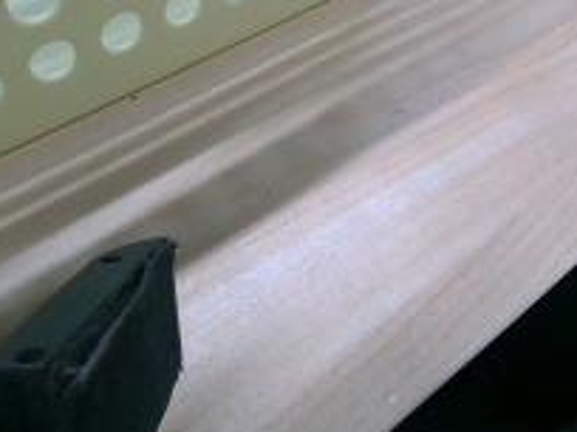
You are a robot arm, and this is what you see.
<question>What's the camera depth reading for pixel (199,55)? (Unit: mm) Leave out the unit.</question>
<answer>157</answer>
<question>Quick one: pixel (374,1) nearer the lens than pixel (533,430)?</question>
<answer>Yes.</answer>
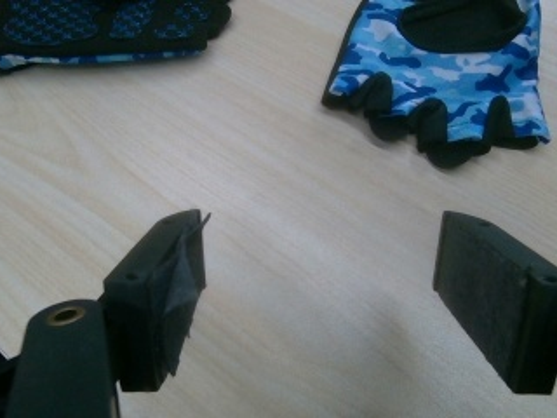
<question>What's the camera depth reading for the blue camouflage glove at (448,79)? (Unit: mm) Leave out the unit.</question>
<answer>161</answer>
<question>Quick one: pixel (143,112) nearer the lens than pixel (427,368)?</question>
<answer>No.</answer>
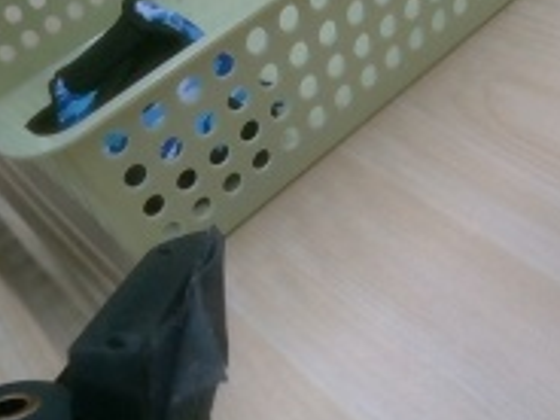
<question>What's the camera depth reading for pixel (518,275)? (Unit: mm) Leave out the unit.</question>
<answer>220</answer>
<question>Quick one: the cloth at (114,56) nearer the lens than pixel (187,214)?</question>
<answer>No.</answer>
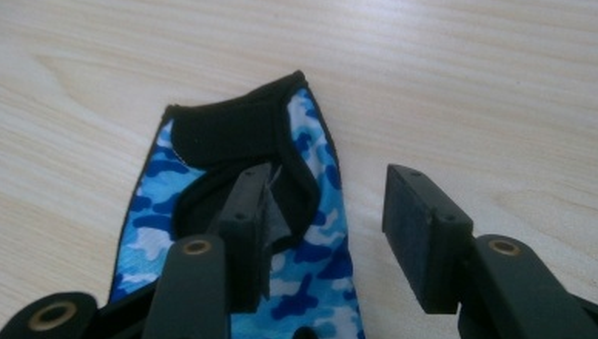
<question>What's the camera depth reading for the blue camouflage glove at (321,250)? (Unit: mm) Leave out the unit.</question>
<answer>114</answer>
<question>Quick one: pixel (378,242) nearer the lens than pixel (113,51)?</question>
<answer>Yes.</answer>
